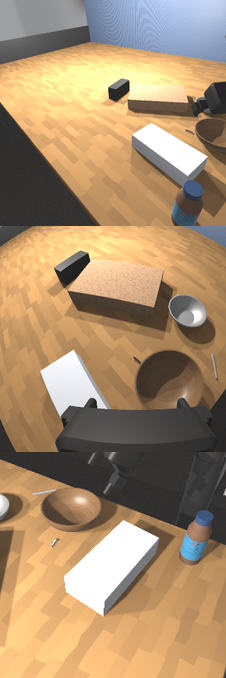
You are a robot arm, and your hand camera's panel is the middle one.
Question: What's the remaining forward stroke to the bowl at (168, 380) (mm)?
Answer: 151 mm.

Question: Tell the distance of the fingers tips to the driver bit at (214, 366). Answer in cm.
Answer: 24.7 cm.

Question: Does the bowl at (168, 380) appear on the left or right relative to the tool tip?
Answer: Right.

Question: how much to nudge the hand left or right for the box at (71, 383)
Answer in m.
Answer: Left: 0.120 m.

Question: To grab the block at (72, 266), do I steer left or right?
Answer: Left.

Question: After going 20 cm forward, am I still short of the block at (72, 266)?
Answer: Yes.

